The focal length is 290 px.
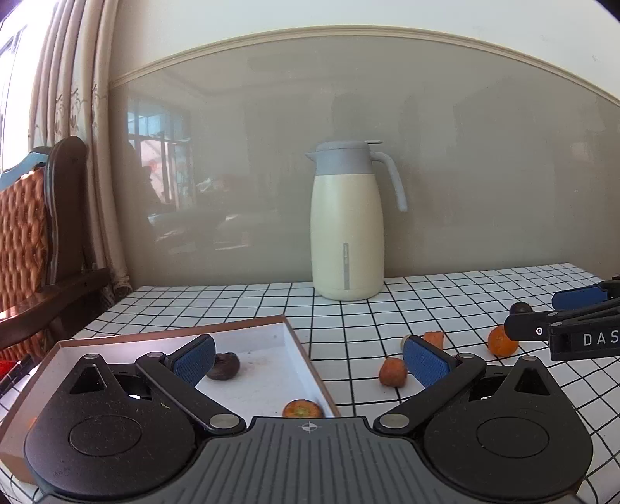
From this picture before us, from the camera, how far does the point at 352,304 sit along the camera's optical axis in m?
0.49

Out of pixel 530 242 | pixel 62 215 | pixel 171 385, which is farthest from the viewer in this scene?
pixel 530 242

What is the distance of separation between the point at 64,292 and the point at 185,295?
27.0 cm

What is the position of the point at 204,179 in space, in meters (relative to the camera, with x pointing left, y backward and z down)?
(0.231, -0.586, -0.194)

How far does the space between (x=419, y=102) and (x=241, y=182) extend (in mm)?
419

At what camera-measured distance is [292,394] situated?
0.28 metres

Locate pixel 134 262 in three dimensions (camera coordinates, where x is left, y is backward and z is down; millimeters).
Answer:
(451, -650, -13)

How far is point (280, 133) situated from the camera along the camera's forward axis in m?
0.55

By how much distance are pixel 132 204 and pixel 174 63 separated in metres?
0.36

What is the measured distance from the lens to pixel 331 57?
19.57 inches

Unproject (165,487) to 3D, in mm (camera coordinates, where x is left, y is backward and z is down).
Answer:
(27, -37, 40)

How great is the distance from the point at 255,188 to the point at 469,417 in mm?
589

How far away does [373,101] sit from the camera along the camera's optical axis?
20.55 inches

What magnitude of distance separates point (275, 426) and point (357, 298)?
0.44 metres

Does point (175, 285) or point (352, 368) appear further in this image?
point (175, 285)

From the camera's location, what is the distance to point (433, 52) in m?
0.47

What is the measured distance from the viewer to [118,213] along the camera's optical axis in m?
0.62

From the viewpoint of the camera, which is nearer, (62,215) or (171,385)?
(171,385)

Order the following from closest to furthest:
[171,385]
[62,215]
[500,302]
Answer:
[171,385] → [500,302] → [62,215]

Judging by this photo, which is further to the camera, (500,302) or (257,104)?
(257,104)

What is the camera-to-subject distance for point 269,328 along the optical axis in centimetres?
35.8

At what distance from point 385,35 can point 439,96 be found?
183mm

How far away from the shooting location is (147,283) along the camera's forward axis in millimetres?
662
